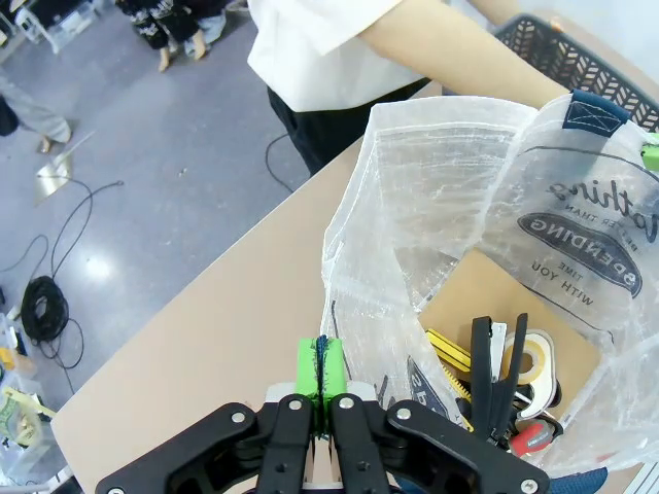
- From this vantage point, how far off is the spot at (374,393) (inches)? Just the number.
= 4.8
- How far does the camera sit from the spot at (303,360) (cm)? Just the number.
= 13.7
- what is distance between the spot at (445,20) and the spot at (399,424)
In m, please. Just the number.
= 0.347
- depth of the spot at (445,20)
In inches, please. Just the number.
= 11.5
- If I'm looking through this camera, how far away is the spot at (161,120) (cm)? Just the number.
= 180.1
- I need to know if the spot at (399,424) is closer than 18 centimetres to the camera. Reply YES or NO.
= YES
